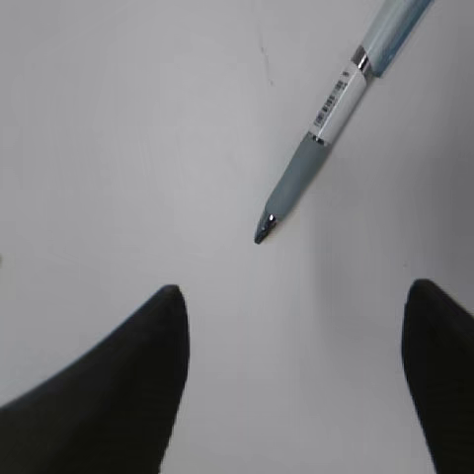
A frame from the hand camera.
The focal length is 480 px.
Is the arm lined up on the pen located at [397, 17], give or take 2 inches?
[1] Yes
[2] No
[2]
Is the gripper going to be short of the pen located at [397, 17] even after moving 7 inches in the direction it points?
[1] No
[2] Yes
[1]
